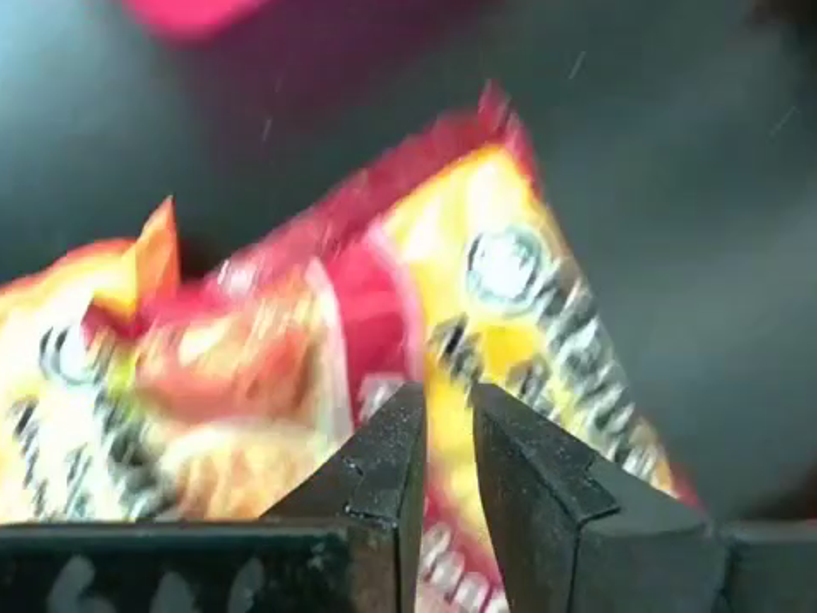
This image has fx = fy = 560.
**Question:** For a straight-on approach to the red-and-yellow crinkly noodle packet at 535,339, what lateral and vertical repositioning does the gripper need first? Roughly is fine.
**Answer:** 2 cm right and 1 cm up in the end effector's frame.

